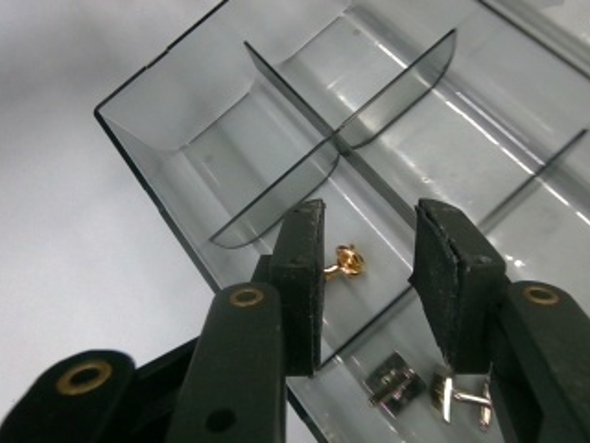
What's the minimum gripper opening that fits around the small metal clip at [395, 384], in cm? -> 1.8 centimetres
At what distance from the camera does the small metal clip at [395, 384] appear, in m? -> 0.140 metres
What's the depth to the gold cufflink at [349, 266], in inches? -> 5.9 inches
